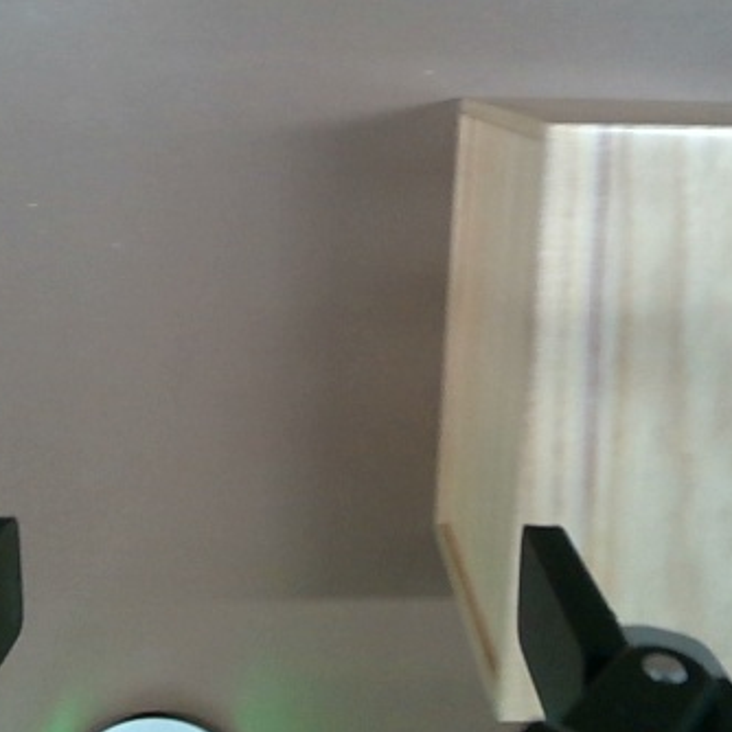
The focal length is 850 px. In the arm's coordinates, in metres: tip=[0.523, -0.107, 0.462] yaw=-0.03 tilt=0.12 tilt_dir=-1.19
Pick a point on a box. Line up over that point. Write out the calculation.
Box: at (715, 397)
Spot straight below the gripper: (279, 212)
Gap right in the picture ≈ 0.227 m
Gap up in the picture ≈ -0.073 m
Picture right, in the arm's axes = (cos(yaw), sin(yaw)) = (cos(-0.03), sin(-0.03)) = (1.000, -0.030)
Picture up, in the arm's axes = (-sin(yaw), cos(yaw)) = (0.030, 1.000)
Move = gap right × picture right + gap up × picture up = 0.227 × (1.000, -0.030) + (-0.073) × (0.030, 1.000) = (0.225, -0.080) m
New position = tip + move = (0.523, -0.107) + (0.225, -0.080) = (0.748, -0.187) m
Distance to move = √(0.225² + (-0.080)²) = 0.239 m
Already lined up (within 0.02 m)? 0.239 ≥ 0.02, so no
